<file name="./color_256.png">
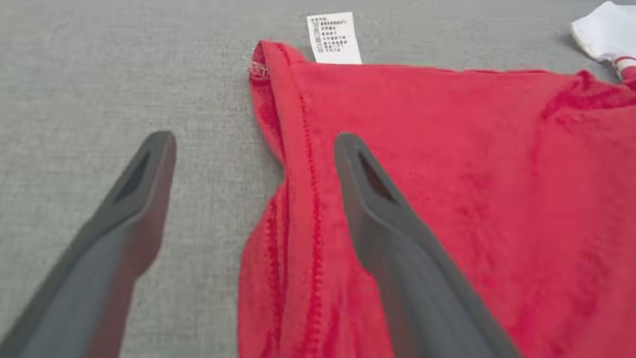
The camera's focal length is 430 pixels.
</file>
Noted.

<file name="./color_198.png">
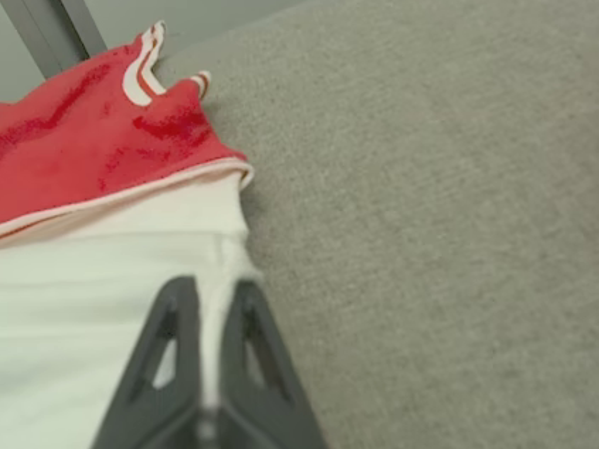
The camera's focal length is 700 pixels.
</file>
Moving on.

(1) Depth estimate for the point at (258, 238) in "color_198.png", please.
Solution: Somewhere near 0.188 m.
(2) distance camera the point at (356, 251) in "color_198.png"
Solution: Depth: 0.174 m.
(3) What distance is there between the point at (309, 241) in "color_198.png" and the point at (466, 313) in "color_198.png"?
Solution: I'd say 0.047 m.
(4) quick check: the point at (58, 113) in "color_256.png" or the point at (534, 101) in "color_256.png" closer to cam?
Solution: The point at (58, 113) in "color_256.png", it seems.
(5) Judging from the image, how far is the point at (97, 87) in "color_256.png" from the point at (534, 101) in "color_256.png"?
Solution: The distance is about 0.220 m.
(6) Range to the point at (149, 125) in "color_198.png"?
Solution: About 0.215 m from the camera.
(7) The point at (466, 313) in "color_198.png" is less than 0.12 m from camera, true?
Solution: no
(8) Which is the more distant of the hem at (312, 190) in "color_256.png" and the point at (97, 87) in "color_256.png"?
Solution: The point at (97, 87) in "color_256.png", by depth.
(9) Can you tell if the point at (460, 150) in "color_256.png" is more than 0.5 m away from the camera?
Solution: no
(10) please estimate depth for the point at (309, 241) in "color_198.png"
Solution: The camera is 0.181 m from the point at (309, 241) in "color_198.png".
